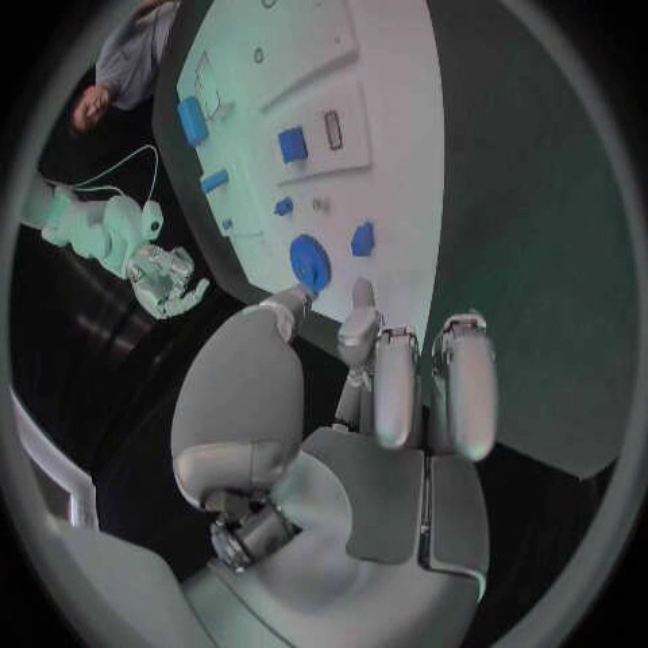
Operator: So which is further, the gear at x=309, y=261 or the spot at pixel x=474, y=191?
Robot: the gear at x=309, y=261
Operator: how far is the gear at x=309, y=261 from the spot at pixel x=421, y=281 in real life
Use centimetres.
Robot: about 12.1 cm
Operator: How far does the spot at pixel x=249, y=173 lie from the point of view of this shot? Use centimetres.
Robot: about 19.1 cm
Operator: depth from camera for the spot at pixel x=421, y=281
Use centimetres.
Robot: about 15.4 cm
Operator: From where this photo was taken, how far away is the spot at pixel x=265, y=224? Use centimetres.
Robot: about 24.1 cm
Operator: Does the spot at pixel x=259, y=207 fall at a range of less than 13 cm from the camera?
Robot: nope
